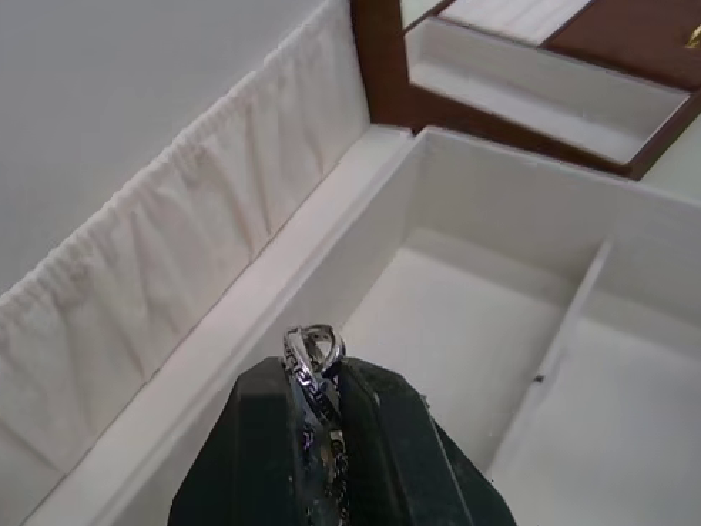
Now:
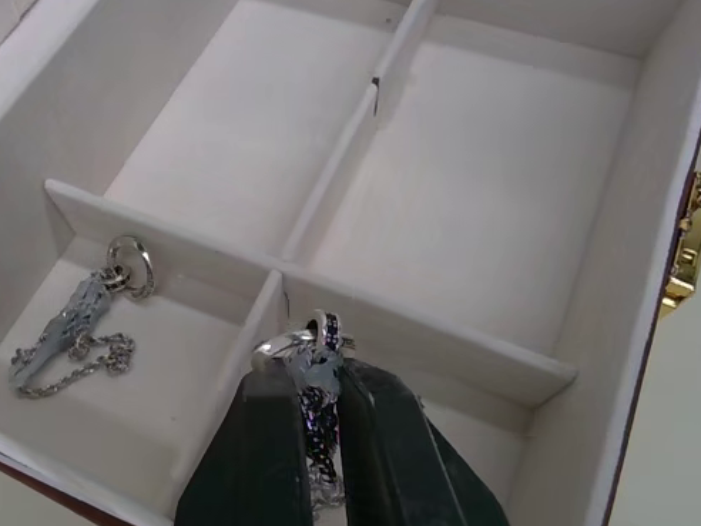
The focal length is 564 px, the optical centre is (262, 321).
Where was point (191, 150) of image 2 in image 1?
hidden
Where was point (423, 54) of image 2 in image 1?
[580, 331]
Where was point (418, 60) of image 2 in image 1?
[575, 337]
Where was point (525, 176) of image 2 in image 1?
[689, 479]
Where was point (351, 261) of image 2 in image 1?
out of view
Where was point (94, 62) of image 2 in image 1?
[281, 333]
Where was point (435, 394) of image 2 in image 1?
out of view
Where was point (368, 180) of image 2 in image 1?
[522, 460]
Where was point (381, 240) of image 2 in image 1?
out of view
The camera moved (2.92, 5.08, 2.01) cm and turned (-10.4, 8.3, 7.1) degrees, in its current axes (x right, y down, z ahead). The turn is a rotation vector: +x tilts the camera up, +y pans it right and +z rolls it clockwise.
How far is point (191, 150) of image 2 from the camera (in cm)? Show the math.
Match in image 1: hidden, so can't triangulate
Depth by eye ~ 20.6 cm
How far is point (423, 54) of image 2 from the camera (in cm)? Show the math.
Match in image 1: (580, 331)
Lens distortion: small
Corrected for the turn = (580, 331) rotated by (10.4, -8.3, -7.1) degrees = (477, 198)
Parallax in y = 198 - 54 = 144 px
Pixels from centre = 198 - 321 = -123 px
Depth = (focal length * move down - pixels from centre * move ahead) / parallax = (564 * 5.08 - (-123) * 2.01) / 144 = (2865.12 - (-247.23)) / 144 = 3112.35 / 144 = 21.6 cm
